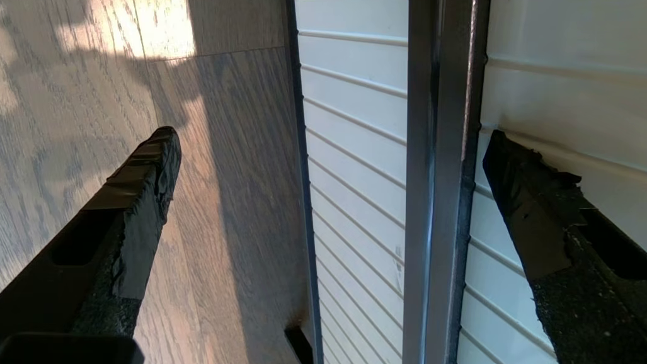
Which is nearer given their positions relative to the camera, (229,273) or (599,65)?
(599,65)

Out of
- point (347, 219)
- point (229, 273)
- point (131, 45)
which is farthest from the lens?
point (229, 273)

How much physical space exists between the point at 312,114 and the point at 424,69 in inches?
5.20

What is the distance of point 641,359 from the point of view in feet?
0.23

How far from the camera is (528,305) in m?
0.13

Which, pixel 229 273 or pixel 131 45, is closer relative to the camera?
pixel 131 45

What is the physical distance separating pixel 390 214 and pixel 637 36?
4.90 inches

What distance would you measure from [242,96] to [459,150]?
0.27 metres

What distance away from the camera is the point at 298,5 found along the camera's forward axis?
0.24 m

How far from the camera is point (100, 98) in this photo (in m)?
0.32

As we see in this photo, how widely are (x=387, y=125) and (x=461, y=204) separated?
0.185 ft

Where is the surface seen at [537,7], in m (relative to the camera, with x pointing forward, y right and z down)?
(0.106, 0.055, -0.045)

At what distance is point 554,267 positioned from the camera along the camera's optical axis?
9.4cm

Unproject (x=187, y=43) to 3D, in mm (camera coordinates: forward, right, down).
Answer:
(331, -115, -117)

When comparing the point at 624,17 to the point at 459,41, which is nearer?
the point at 624,17

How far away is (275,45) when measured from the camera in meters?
0.37

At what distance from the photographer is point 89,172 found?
33.1 cm

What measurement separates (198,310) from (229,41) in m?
0.28

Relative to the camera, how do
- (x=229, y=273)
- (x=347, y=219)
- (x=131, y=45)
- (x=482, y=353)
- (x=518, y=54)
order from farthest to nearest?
(x=229, y=273) → (x=131, y=45) → (x=347, y=219) → (x=482, y=353) → (x=518, y=54)

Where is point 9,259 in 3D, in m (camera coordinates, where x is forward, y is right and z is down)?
(0.326, -0.267, 0.066)

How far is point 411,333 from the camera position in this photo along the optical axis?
188 millimetres

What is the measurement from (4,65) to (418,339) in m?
0.33

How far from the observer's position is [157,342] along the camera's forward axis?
1.371 ft
